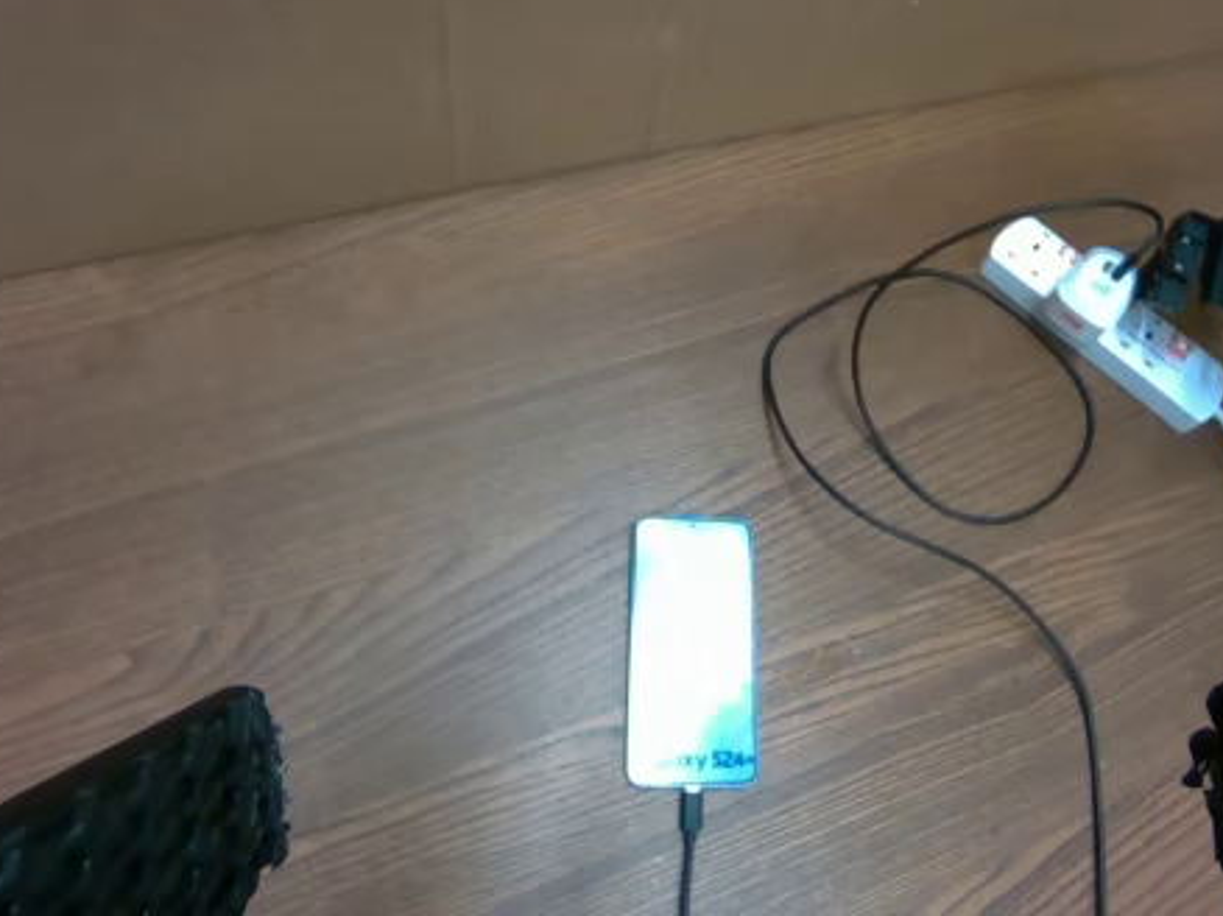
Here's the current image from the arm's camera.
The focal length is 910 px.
1. What length does the phone have?
Around 15.8 centimetres
2. Please tell me the depth of the phone as seen from the camera.
Around 53.0 centimetres
3. width check, the phone vs 12 centimetres: is it wider
No
4. Checking: how far is the plain tan board located at (124, 82) from my camera right now?
Around 48.2 centimetres
